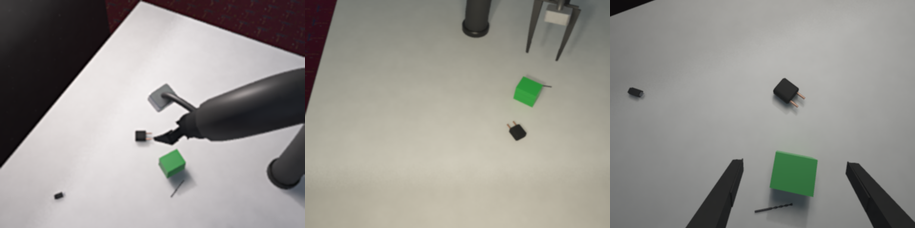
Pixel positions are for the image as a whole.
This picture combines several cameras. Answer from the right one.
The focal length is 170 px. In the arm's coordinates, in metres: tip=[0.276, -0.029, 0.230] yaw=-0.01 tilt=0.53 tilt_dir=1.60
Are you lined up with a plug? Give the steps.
Plug: pixel (635, 92)
Going straight down, the gripper lands at: (787, 151)
Gap right in the picture ~ -0.282 m
Gap up in the picture ~ 0.097 m
Picture right, in the arm's axes = (cos(yaw), sin(yaw)) = (cos(-0.01), sin(-0.01)) = (1.000, -0.010)
Picture up, in the arm's axes = (-sin(yaw), cos(yaw)) = (0.010, 1.000)
Move = gap right * picture right + gap up * picture up = -0.282 * (1.000, -0.010) + 0.097 * (0.010, 1.000) = (-0.281, 0.100) m
Goal = tip + move = (0.276, -0.029) + (-0.281, 0.100) = (-0.005, 0.071) m
Length of the move = sqrt((-0.281)**2 + 0.100**2) = 0.298 m
Lined up (within 0.02 m)? 0.298 >= 0.02, so no
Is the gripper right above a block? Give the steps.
Block: pixel (794, 173)
Going straight down, the gripper lands at: (787, 151)
Gap right in the picture ~ 0.009 m
Gap up in the picture ~ -0.026 m
Picture right, in the arm's axes = (cos(yaw), sin(yaw)) = (cos(-0.01), sin(-0.01)) = (1.000, -0.010)
Picture up, in the arm's axes = (-sin(yaw), cos(yaw)) = (0.010, 1.000)
Move = gap right * picture right + gap up * picture up = 0.009 * (1.000, -0.010) + (-0.026) * (0.010, 1.000) = (0.009, -0.026) m
Goal = tip + move = (0.276, -0.029) + (0.009, -0.026) = (0.285, -0.055) m
Length of the move = sqrt(0.009**2 + (-0.026)**2) = 0.028 m
Lined up (within 0.02 m)? 0.028 >= 0.02, so no
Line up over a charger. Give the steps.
Charger: pixel (787, 91)
Going straight down, the gripper lands at: (787, 151)
Gap right in the picture ~ -0.001 m
Gap up in the picture ~ 0.099 m
Picture right, in the arm's axes = (cos(yaw), sin(yaw)) = (cos(-0.01), sin(-0.01)) = (1.000, -0.010)
Picture up, in the arm's axes = (-sin(yaw), cos(yaw)) = (0.010, 1.000)
Move = gap right * picture right + gap up * picture up = -0.001 * (1.000, -0.010) + 0.099 * (0.010, 1.000) = (0.000, 0.099) m
Goal = tip + move = (0.276, -0.029) + (0.000, 0.099) = (0.276, 0.070) m
Length of the move = sqrt(0.000**2 + 0.099**2) = 0.099 m
Lined up before the move (within 0.02 m)? 0.099 >= 0.02, so no
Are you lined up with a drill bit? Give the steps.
Drill bit: pixel (772, 208)
Going straight down, the gripper lands at: (787, 151)
Gap right in the picture ~ -0.022 m
Gap up in the picture ~ -0.086 m
Picture right, in the arm's axes = (cos(yaw), sin(yaw)) = (cos(-0.01), sin(-0.01)) = (1.000, -0.010)
Picture up, in the arm's axes = (-sin(yaw), cos(yaw)) = (0.010, 1.000)
Move = gap right * picture right + gap up * picture up = -0.022 * (1.000, -0.010) + (-0.086) * (0.010, 1.000) = (-0.023, -0.086) m
Goal = tip + move = (0.276, -0.029) + (-0.023, -0.086) = (0.253, -0.115) m
Length of the move = sqrt((-0.023)**2 + (-0.086)**2) = 0.089 m
Lined up (within 0.02 m)? 0.089 >= 0.02, so no
